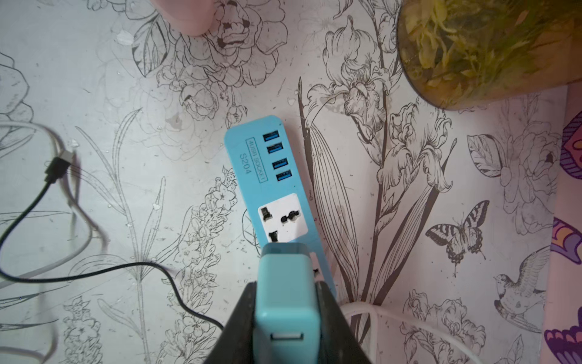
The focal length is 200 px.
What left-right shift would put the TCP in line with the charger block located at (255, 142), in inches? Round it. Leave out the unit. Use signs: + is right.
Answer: -1
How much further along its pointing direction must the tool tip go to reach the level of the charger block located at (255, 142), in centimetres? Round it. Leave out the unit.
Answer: 9
